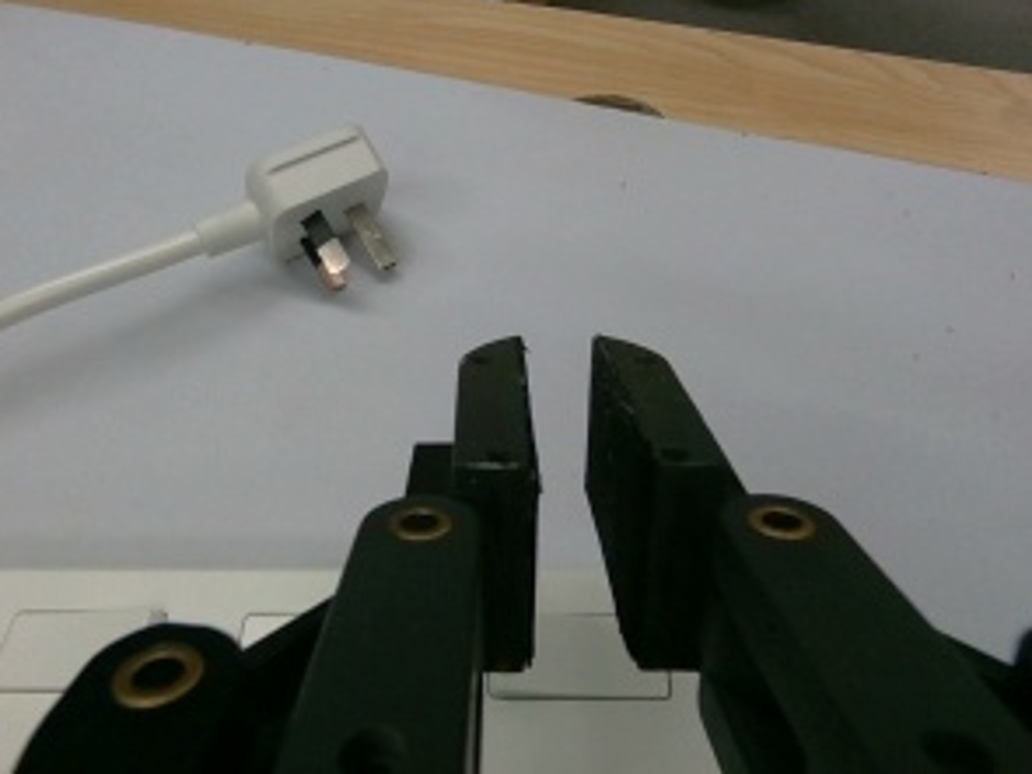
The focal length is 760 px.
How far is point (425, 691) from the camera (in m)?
0.05
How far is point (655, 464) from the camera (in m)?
0.08
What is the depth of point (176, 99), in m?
0.29
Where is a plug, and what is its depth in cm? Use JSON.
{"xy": [316, 187], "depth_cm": 20.2}
